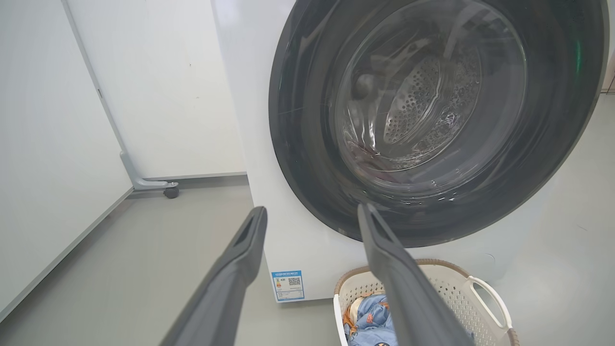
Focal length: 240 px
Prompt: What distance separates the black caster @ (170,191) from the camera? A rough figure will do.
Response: ~1106 mm

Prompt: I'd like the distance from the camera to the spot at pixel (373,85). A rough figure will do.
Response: ~381 mm

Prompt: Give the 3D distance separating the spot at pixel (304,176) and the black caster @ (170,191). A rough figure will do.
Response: ~963 mm

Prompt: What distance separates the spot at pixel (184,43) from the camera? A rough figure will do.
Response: ~846 mm

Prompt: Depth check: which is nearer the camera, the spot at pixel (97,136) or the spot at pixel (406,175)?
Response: The spot at pixel (406,175)

